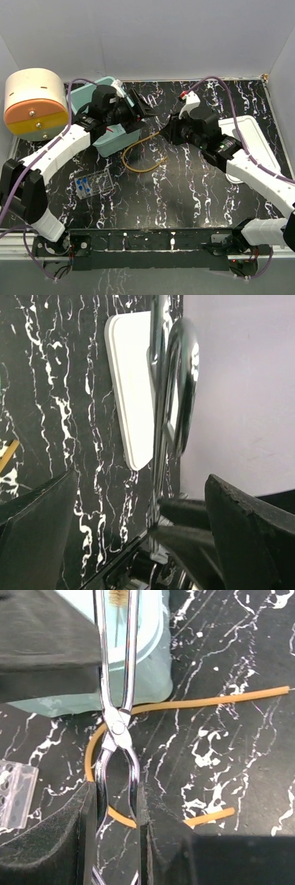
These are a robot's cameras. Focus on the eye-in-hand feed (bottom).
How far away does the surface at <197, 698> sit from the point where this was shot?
37.6 cm
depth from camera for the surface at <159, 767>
36.8 cm
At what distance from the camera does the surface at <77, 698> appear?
34.3 cm
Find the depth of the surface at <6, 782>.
39.2 cm
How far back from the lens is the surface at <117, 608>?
42.0 cm
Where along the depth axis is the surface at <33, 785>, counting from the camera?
40.8 cm
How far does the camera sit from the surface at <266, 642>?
36.9 cm
